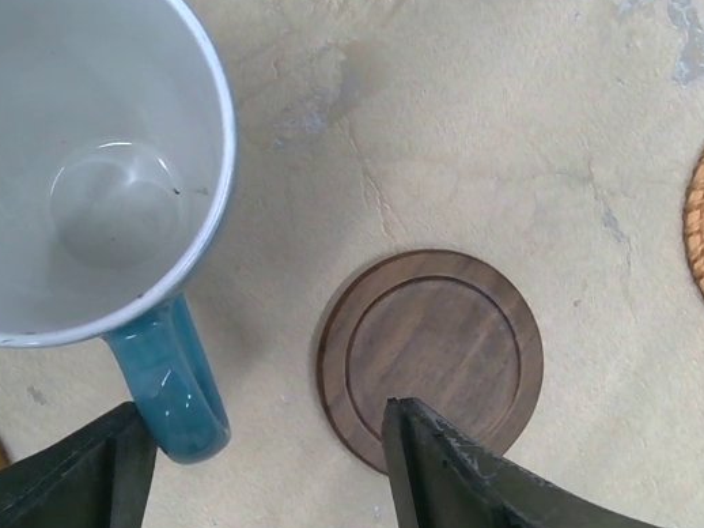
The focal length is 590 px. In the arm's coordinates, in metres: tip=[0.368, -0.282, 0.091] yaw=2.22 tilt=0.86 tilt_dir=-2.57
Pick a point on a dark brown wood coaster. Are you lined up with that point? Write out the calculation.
Dark brown wood coaster: at (432, 340)
Where the gripper would land if lowered vertically: (263, 383)
Gap right in the picture ≈ 0.064 m
Gap up in the picture ≈ 0.017 m
Picture right, in the arm's axes = (cos(yaw), sin(yaw)) = (cos(2.22), sin(2.22)) = (-0.605, 0.797)
Picture up, in the arm's axes = (-sin(yaw), cos(yaw)) = (-0.797, -0.605)
Move = gap right · picture right + gap up · picture up = 0.064 · (-0.605, 0.797) + 0.017 · (-0.797, -0.605) = (-0.052, 0.041) m
New position = tip + move = (0.368, -0.282) + (-0.052, 0.041) = (0.316, -0.241) m
Distance to move = √((-0.052)² + 0.041²) = 0.066 m
Lined up (within 0.02 m)? 0.066 ≥ 0.02, so no
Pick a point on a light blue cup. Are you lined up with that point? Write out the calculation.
Light blue cup: at (68, 140)
Where the gripper would land if lowered vertically: (263, 383)
Gap right in the picture ≈ -0.062 m
Gap up in the picture ≈ 0.080 m
Picture right, in the arm's axes = (cos(yaw), sin(yaw)) = (cos(2.22), sin(2.22)) = (-0.605, 0.797)
Picture up, in the arm's axes = (-sin(yaw), cos(yaw)) = (-0.797, -0.605)
Move = gap right · picture right + gap up · picture up = -0.062 · (-0.605, 0.797) + 0.080 · (-0.797, -0.605) = (-0.026, -0.098) m
New position = tip + move = (0.368, -0.282) + (-0.026, -0.098) = (0.342, -0.380) m
Distance to move = √((-0.026)² + (-0.098)²) = 0.101 m
Lined up (within 0.02 m)? 0.101 ≥ 0.02, so no
